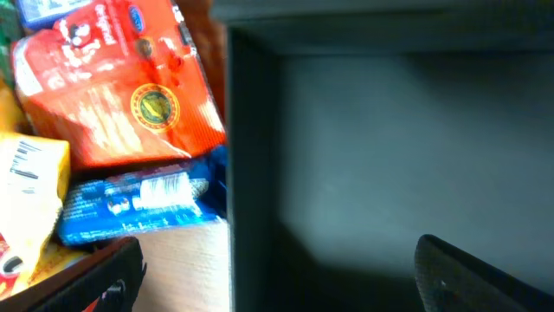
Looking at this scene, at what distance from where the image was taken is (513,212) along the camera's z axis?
16.7cm

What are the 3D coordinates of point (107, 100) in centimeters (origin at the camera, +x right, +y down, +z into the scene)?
(-10.7, -3.5, 17.9)

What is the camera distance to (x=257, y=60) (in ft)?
0.496

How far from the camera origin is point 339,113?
182 millimetres

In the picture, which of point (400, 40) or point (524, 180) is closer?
point (400, 40)

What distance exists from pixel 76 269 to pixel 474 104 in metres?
0.197

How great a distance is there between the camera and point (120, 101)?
178mm

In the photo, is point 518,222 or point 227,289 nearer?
point 518,222

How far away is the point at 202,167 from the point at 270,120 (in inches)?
2.07

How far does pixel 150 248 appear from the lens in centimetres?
24.3

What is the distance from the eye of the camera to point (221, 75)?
0.195 meters

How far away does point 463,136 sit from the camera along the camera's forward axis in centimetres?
16.6

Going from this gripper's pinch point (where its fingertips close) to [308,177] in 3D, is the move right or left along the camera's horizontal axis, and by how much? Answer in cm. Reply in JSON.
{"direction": "right", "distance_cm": 2.4}

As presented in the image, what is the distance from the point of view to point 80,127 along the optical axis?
0.190m

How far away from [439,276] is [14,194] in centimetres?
24.1

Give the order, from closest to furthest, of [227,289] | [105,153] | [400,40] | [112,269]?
1. [112,269]
2. [400,40]
3. [105,153]
4. [227,289]

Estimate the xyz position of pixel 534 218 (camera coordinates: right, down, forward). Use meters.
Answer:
(0.155, 0.038, 0.165)

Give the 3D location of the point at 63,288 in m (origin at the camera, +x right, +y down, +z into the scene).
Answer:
(-0.047, 0.030, 0.062)

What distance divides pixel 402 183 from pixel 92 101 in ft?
0.682

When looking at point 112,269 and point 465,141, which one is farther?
point 465,141

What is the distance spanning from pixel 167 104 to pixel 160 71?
20 mm

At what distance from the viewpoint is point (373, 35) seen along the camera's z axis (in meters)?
0.132

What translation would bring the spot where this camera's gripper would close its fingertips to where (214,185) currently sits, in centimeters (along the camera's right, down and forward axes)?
(-3.7, -1.6, 8.2)

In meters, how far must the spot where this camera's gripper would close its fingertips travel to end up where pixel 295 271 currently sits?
0.128

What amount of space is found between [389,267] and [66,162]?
22.8 cm

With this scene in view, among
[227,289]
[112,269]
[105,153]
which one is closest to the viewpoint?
[112,269]

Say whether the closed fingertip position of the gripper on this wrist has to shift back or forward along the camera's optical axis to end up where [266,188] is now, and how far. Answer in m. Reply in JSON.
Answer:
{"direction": "forward", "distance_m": 0.087}
